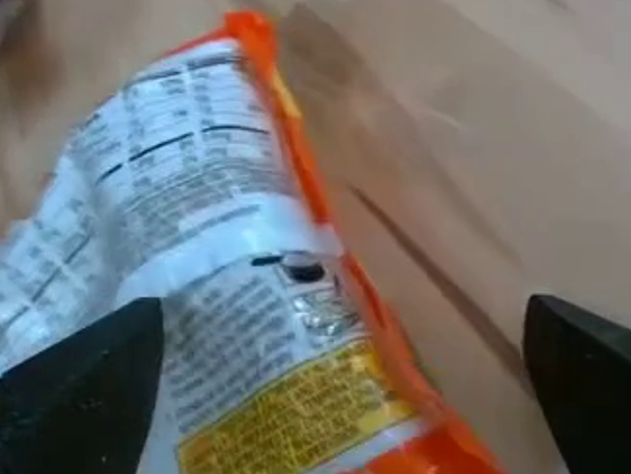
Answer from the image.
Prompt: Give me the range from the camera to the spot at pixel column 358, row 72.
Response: 5.8 inches

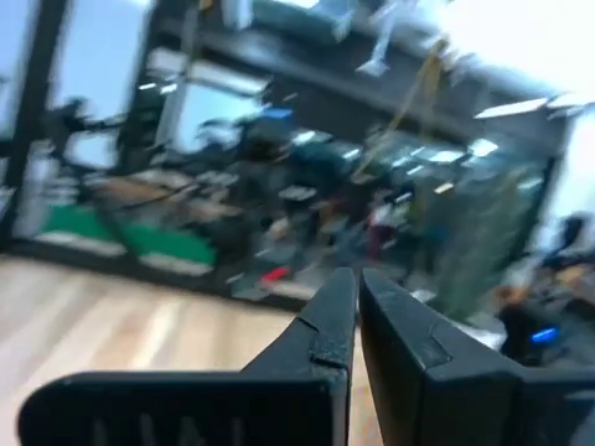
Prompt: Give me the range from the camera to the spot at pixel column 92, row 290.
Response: 26.4 inches

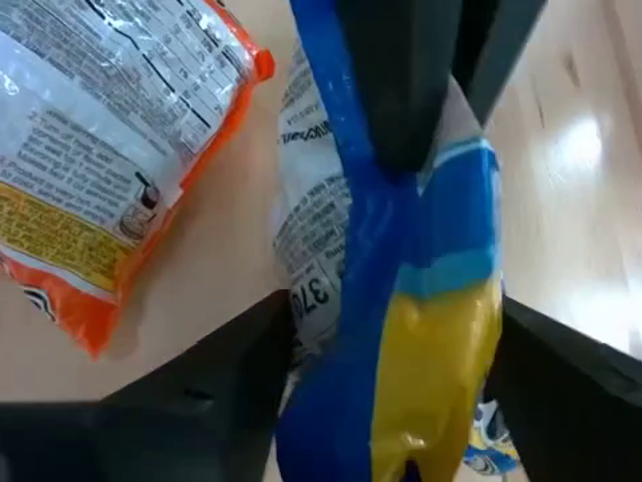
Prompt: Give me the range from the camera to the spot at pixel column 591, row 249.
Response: 7.7 inches

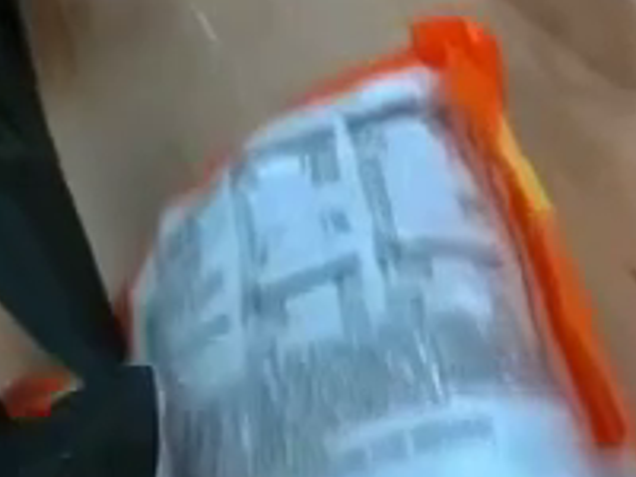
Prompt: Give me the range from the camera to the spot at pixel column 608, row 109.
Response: 5.0 inches

